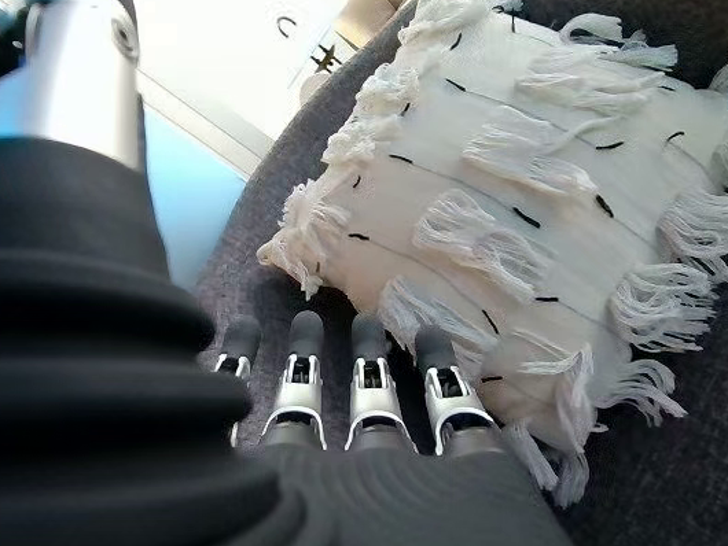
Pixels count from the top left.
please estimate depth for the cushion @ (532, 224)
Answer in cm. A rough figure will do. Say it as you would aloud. thirty-eight centimetres
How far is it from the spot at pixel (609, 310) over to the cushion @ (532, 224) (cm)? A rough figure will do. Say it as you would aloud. ten centimetres
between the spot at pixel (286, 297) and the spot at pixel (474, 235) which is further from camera the spot at pixel (286, 297)
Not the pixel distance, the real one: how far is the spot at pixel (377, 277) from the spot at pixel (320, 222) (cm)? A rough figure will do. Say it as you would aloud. nine centimetres
